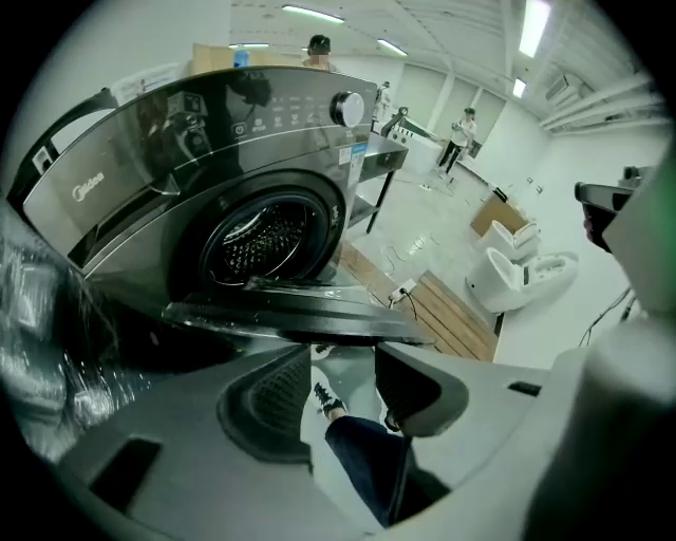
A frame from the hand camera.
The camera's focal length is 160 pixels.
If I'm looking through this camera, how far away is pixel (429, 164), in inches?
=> Close to 99.8 inches.
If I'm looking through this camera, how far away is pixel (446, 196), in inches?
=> Close to 94.0 inches.
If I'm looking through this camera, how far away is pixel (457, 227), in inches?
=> Close to 76.8 inches.
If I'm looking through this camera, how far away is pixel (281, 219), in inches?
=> Close to 21.0 inches.
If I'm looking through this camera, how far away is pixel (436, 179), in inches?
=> Close to 105.9 inches.
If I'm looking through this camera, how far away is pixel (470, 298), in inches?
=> Close to 53.2 inches.
